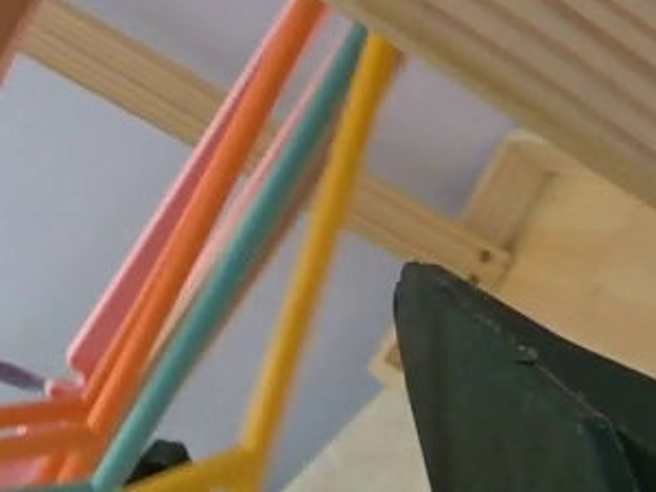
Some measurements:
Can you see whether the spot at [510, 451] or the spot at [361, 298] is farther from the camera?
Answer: spot at [361, 298]
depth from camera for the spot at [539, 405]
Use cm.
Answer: 10.2
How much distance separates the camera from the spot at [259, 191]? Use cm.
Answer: 23.4
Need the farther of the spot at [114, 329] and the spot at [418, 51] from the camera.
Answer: spot at [114, 329]
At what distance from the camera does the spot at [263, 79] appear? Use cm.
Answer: 24.3
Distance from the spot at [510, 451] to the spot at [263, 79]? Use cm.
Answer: 15.2
